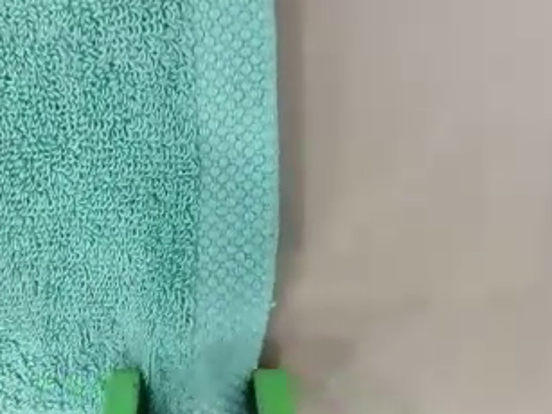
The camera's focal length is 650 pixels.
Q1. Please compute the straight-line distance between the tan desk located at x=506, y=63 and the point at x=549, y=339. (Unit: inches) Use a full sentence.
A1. As the crow flies, the tan desk located at x=506, y=63 to the point at x=549, y=339 is 2.8 inches.

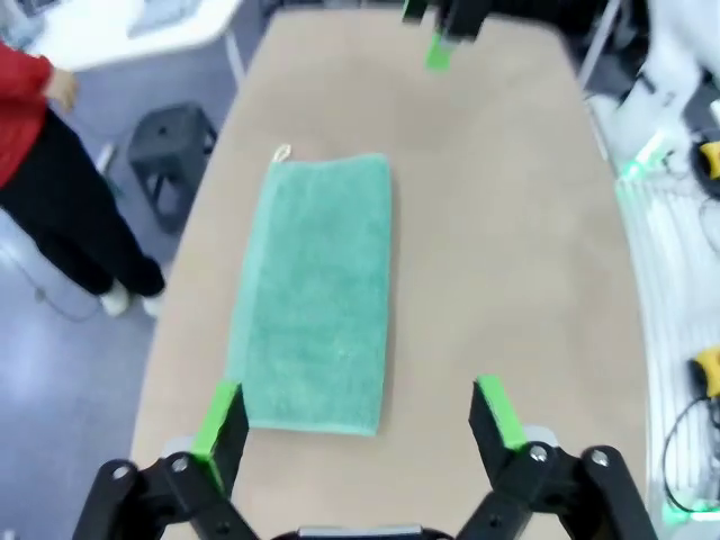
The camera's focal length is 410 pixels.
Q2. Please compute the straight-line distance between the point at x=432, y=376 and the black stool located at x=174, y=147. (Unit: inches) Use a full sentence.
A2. As the crow flies, the point at x=432, y=376 to the black stool located at x=174, y=147 is 46.6 inches.

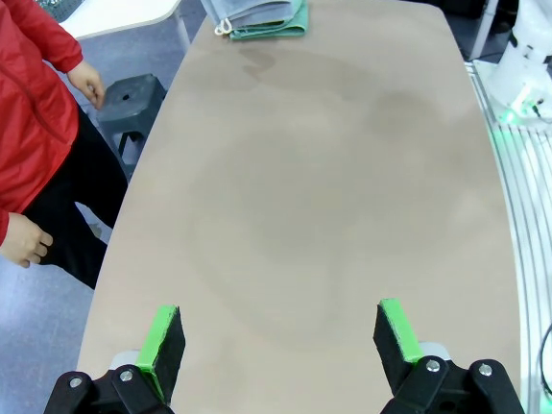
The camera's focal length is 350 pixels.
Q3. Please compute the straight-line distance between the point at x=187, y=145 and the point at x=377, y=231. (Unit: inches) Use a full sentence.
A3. As the crow flies, the point at x=187, y=145 to the point at x=377, y=231 is 13.2 inches.

